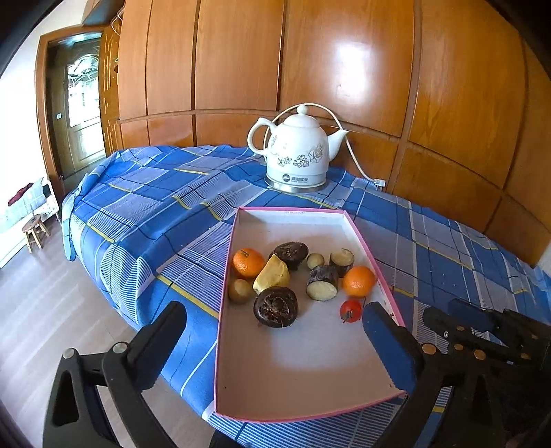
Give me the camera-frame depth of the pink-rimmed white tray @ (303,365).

0.179 m or so.

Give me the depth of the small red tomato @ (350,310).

0.207 m or so.

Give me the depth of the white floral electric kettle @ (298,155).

0.423 m or so.

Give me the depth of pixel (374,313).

0.097 m or so.

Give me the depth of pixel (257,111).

0.613 m or so.

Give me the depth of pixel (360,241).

0.298 m or so.

